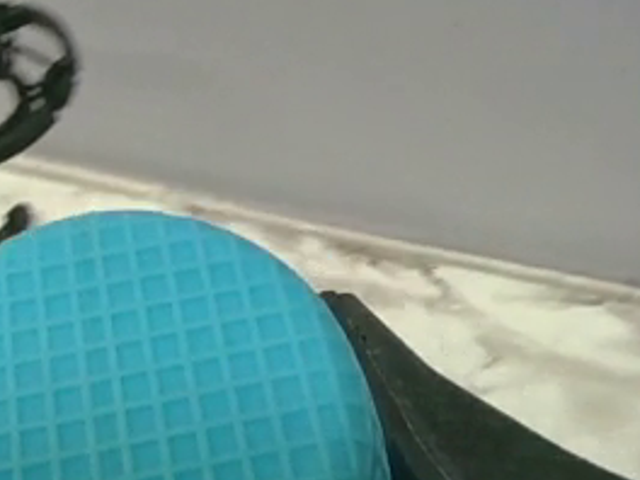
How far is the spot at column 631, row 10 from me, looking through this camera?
approximately 39.0 centimeters
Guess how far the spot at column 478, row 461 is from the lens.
approximately 8.2 centimeters
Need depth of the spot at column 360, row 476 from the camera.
approximately 8.3 centimeters
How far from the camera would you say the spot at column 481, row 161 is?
approximately 49.4 centimeters
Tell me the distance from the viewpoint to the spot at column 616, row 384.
approximately 50.3 centimeters
